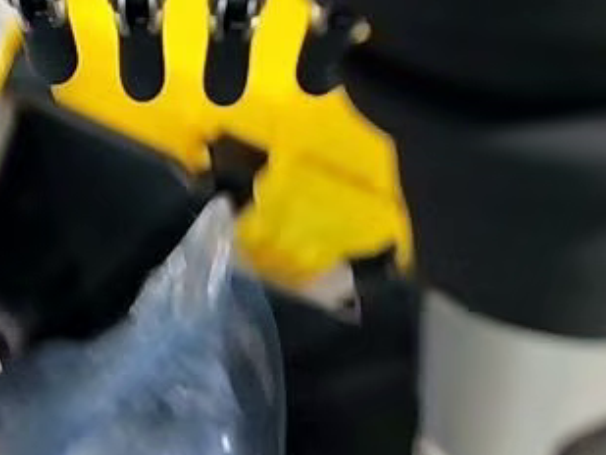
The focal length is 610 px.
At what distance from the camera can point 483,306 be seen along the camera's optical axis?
0.121 metres

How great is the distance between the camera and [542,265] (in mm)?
98

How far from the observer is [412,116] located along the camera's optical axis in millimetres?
80

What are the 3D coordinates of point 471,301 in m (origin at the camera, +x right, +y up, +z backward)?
(0.031, -0.014, -0.122)

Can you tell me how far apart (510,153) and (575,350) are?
0.064 metres

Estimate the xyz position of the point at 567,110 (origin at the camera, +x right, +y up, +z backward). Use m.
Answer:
(0.030, 0.014, -0.075)

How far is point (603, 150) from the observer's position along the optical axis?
0.248 feet

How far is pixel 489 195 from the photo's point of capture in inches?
3.47

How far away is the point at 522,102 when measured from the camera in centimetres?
7.3

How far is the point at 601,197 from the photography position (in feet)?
0.266

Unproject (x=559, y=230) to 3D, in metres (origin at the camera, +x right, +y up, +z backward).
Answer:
(0.035, 0.000, -0.090)

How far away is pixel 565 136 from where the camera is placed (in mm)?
75

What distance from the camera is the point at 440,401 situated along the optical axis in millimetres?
165
